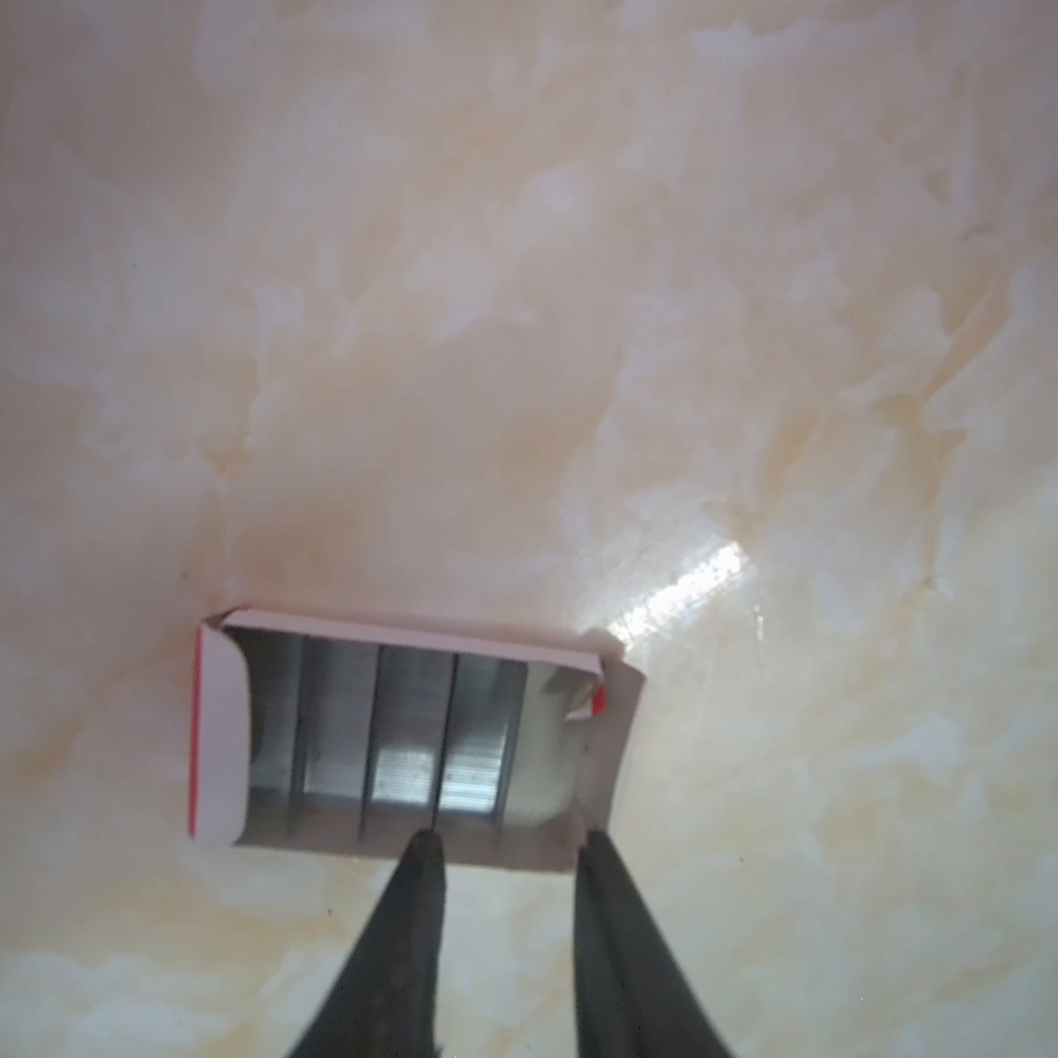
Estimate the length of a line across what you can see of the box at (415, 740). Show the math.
Physical span ≈ 7.7 cm
Edges: (192, 722), (621, 757)
Span in the image = sqrt((621 - 192)^2 + (757 - 722)^2) = 430 px
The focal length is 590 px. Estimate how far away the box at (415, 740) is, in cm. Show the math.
Depth = focal length * physical span / span in the image = 590 * 7.7 / 430 = 10.6 cm
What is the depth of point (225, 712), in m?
0.10
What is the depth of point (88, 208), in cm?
9.0
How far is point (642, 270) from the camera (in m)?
0.10
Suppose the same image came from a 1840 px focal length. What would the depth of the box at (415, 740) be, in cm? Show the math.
Depth = focal length * physical span / span in the image = 1840 * 7.7 / 430 = 32.9 cm
